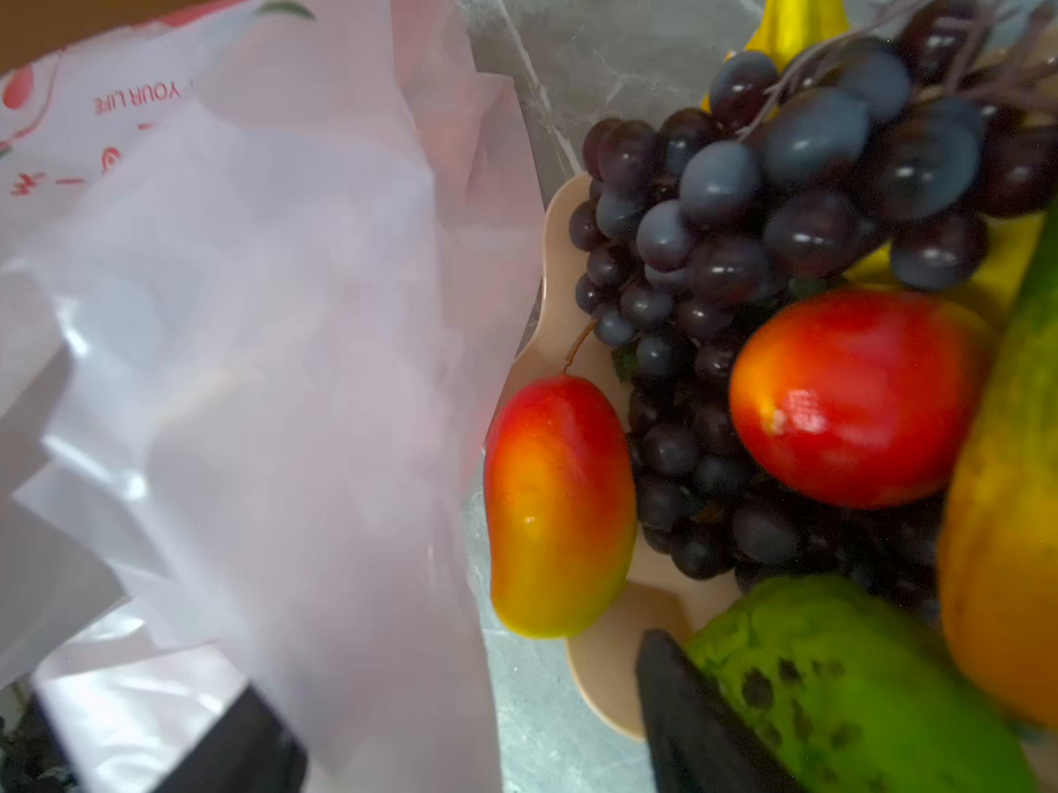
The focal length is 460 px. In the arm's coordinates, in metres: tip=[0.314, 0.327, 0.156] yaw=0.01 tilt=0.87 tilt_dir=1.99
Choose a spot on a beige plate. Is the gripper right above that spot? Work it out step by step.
Beige plate: pixel (609, 655)
Spot straight below the gripper: (561, 626)
Offset right in the picture ≈ 0.009 m
Offset up in the picture ≈ -0.011 m
Picture right, in the arm's axes = (cos(yaw), sin(yaw)) = (cos(0.01), sin(0.01)) = (1.000, 0.010)
Picture up, in the arm's axes = (-sin(yaw), cos(yaw)) = (-0.010, 1.000)
Move = offset right × picture right + offset up × picture up = 0.009 × (1.000, 0.010) + (-0.011) × (-0.010, 1.000) = (0.009, -0.011) m
Goal = tip + move = (0.314, 0.327) + (0.009, -0.011) = (0.323, 0.316) m
Length of the move = √(0.009² + (-0.011)²) = 0.014 m
Lined up (within 0.02 m)? 0.014 < 0.02, so yes
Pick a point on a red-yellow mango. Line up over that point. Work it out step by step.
Red-yellow mango: pixel (554, 507)
Spot straight below the gripper: (561, 626)
Offset right in the picture ≈ 0.003 m
Offset up in the picture ≈ 0.032 m
Picture right, in the arm's axes = (cos(yaw), sin(yaw)) = (cos(0.01), sin(0.01)) = (1.000, 0.010)
Picture up, in the arm's axes = (-sin(yaw), cos(yaw)) = (-0.010, 1.000)
Move = offset right × picture right + offset up × picture up = 0.003 × (1.000, 0.010) + 0.032 × (-0.010, 1.000) = (0.003, 0.032) m
Goal = tip + move = (0.314, 0.327) + (0.003, 0.032) = (0.317, 0.359) m
Length of the move = √(0.003² + 0.032²) = 0.032 m
Already lined up (within 0.02 m)? 0.032 ≥ 0.02, so no
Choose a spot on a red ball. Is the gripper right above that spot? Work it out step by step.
Red ball: pixel (850, 402)
Spot straight below the gripper: (561, 626)
Offset right in the picture ≈ 0.075 m
Offset up in the picture ≈ 0.048 m
Picture right, in the arm's axes = (cos(yaw), sin(yaw)) = (cos(0.01), sin(0.01)) = (1.000, 0.010)
Picture up, in the arm's axes = (-sin(yaw), cos(yaw)) = (-0.010, 1.000)
Move = offset right × picture right + offset up × picture up = 0.075 × (1.000, 0.010) + 0.048 × (-0.010, 1.000) = (0.075, 0.049) m
Goal = tip + move = (0.314, 0.327) + (0.075, 0.049) = (0.389, 0.376) m
Length of the move = √(0.075² + 0.049²) = 0.090 m
Lined up (within 0.02 m)? 0.090 ≥ 0.02, so no
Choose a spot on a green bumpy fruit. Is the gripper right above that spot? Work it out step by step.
Green bumpy fruit: pixel (834, 690)
Spot straight below the gripper: (561, 626)
Offset right in the picture ≈ 0.064 m
Offset up in the picture ≈ -0.006 m
Picture right, in the arm's axes = (cos(yaw), sin(yaw)) = (cos(0.01), sin(0.01)) = (1.000, 0.010)
Picture up, in the arm's axes = (-sin(yaw), cos(yaw)) = (-0.010, 1.000)
Move = offset right × picture right + offset up × picture up = 0.064 × (1.000, 0.010) + (-0.006) × (-0.010, 1.000) = (0.064, -0.005) m
Goal = tip + move = (0.314, 0.327) + (0.064, -0.005) = (0.378, 0.322) m
Length of the move = √(0.064² + (-0.005)²) = 0.064 m
Lined up (within 0.02 m)? 0.064 ≥ 0.02, so no
